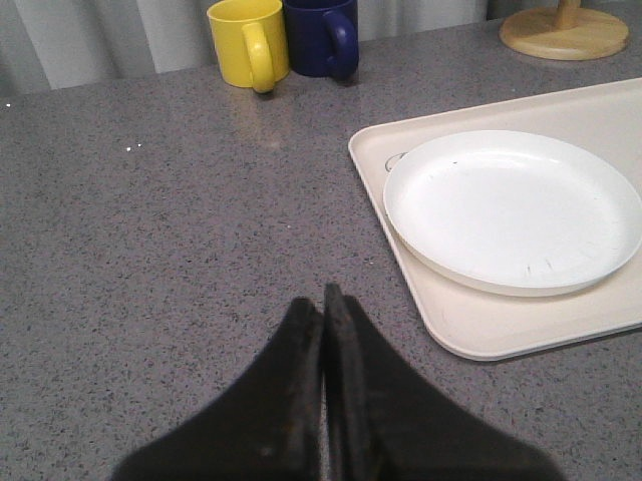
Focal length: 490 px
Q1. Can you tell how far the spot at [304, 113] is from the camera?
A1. 541 millimetres

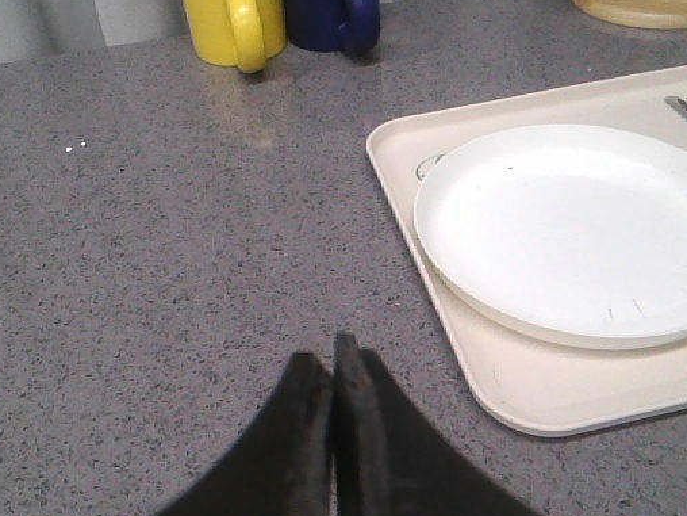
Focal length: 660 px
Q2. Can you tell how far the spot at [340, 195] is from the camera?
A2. 443 millimetres

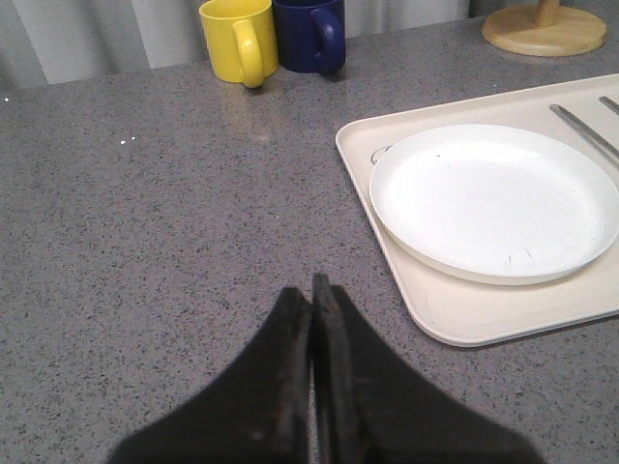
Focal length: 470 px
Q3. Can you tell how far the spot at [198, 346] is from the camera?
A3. 313 millimetres

